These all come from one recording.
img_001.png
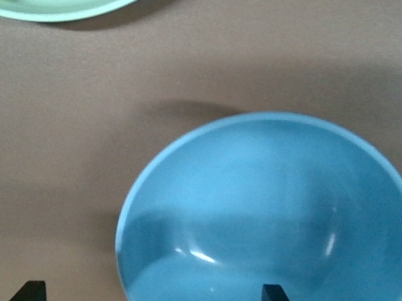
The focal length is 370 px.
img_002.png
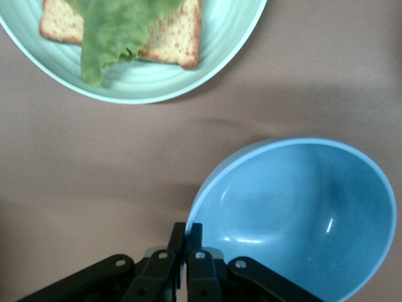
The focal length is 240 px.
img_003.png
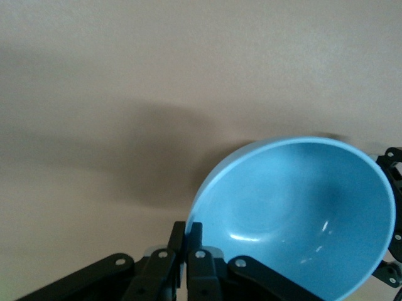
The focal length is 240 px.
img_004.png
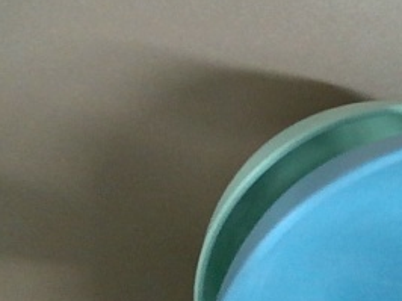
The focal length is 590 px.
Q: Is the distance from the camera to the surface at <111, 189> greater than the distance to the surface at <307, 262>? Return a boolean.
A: true
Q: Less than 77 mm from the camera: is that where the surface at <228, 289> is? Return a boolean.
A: false
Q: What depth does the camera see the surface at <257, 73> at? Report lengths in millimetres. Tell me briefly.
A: Estimated at 228 mm.
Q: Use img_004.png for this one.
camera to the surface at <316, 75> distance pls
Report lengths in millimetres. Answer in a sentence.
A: It's 230 mm away.
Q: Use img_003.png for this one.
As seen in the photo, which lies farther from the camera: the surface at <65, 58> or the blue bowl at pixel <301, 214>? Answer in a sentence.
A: The more distant is the surface at <65, 58>.
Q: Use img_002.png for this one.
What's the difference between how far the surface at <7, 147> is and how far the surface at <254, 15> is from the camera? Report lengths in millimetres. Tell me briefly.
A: Looks like 71 mm.
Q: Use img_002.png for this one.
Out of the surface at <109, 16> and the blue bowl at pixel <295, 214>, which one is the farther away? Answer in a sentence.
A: The more distant is the blue bowl at pixel <295, 214>.
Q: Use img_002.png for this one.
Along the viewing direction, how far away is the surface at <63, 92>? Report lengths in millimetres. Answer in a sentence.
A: I'd estimate 210 mm.
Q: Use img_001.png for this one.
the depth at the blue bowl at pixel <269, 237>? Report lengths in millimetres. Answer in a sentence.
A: That's 216 mm.
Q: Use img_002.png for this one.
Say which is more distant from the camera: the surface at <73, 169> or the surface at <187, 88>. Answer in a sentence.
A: The surface at <73, 169>, it's more distant.
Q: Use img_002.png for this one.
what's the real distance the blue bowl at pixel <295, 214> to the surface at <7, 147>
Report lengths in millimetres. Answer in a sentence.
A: I'd say 266 mm.
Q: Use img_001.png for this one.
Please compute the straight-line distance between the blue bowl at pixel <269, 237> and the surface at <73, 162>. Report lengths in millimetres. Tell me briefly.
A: ~124 mm
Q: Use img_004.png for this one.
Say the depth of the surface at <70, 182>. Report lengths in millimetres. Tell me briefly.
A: 238 mm or so.
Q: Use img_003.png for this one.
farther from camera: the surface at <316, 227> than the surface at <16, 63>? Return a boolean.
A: false
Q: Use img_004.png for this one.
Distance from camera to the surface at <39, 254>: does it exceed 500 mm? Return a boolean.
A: false
